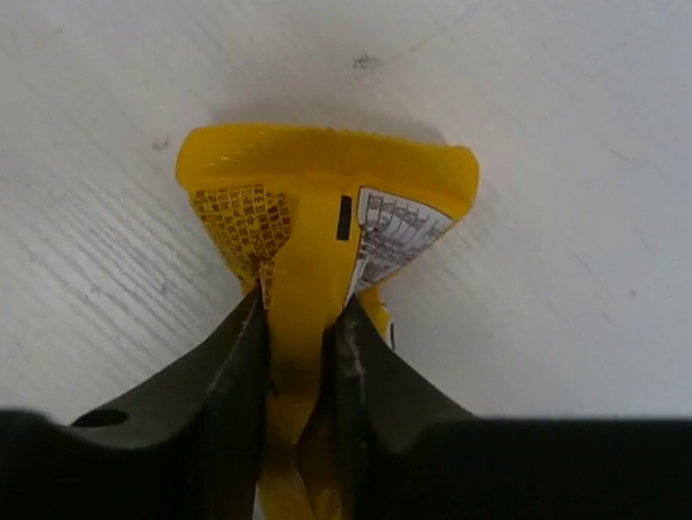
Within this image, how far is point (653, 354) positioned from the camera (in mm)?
167

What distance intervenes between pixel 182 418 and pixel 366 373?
3.0 centimetres

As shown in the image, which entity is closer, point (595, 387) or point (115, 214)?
point (115, 214)

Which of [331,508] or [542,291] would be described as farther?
[542,291]

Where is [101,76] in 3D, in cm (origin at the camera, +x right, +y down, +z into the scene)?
(-5.6, -4.2, 13.7)

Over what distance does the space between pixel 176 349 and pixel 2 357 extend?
4.4 cm

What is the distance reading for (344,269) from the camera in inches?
4.93

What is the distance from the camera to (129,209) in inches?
5.74

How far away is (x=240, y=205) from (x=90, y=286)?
0.165 feet

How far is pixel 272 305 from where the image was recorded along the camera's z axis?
12.2 cm

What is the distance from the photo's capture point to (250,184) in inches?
5.00

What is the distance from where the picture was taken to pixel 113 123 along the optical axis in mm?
140

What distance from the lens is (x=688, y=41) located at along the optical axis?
0.146m

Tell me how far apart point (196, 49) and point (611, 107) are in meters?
0.099

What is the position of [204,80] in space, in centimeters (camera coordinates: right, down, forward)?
(-3.3, -4.1, 13.9)

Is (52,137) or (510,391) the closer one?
(52,137)

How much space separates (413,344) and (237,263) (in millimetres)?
54

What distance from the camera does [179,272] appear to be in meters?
0.151

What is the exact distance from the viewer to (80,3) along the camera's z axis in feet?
0.435

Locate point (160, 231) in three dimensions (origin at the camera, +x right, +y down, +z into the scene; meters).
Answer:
(-0.045, -0.007, 0.148)
